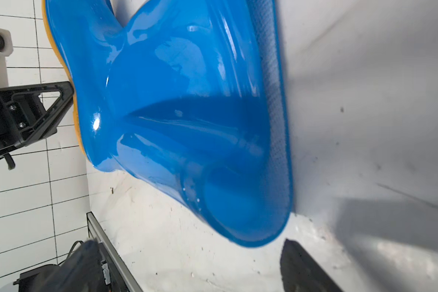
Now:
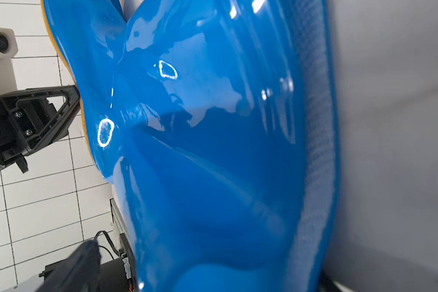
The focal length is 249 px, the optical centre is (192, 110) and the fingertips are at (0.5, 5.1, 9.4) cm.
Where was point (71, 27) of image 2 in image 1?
[70, 29]
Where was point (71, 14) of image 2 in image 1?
[72, 18]
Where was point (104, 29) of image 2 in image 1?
[101, 29]
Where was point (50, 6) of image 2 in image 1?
[51, 10]
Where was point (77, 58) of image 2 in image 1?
[75, 56]
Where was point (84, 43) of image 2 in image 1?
[82, 43]
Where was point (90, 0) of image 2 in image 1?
[89, 6]
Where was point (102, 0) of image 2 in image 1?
[100, 6]
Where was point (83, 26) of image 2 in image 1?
[82, 28]
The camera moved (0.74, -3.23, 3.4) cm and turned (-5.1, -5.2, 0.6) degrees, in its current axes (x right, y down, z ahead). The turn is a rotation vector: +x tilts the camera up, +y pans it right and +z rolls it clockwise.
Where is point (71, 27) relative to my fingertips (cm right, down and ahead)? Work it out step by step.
Match in image 1: (70, 29)
Lens distortion: small
With the camera's turn undone = (70, 29) rotated by (5.1, 5.2, -0.6) degrees = (93, 9)
Shift in x = 93 − 71 = 22 px
Pixels from centre = 93 − 192 = -99 px
Depth = (focal length × move right − pixels from centre × move ahead) ÷ shift = (249 × 0.74 − (-99) × 3.4) ÷ 22 = (184.26 − (-336.6)) ÷ 22 = 520.86 ÷ 22 = 23.7 cm
Right of the camera ≈ -11.6 cm
Down from the camera ≈ -7.4 cm
From the fingertips = (right, down, depth) − fingertips = (-11.6, -7.4, 23.7) − (0.5, 5.1, 9.4) = (-12.1, -12.5, 14.3) cm
Is that point where the fingertips would close? no
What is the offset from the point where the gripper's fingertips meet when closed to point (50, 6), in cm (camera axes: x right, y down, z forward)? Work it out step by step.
Match in image 1: (51, 10)
Lens distortion: small
With the camera's turn undone = (51, 10) rotated by (5.1, 5.2, -0.6) degrees = (74, -10)
Shift in x = 74 − 50 = 24 px
Pixels from centre = 74 − 192 = -118 px
Depth = (focal length × move right − pixels from centre × move ahead) ÷ shift = (249 × 0.74 − (-118) × 3.4) ÷ 24 = (184.26 − (-401.2)) ÷ 24 = 585.46 ÷ 24 = 24.4 cm
Right of the camera ≈ -13.9 cm
Down from the camera ≈ -9.6 cm
From the fingertips = (right, down, depth) − fingertips = (-13.9, -9.6, 24.4) − (0.5, 5.1, 9.4) = (-14.4, -14.7, 15.0) cm
Is that point where the fingertips would close? no
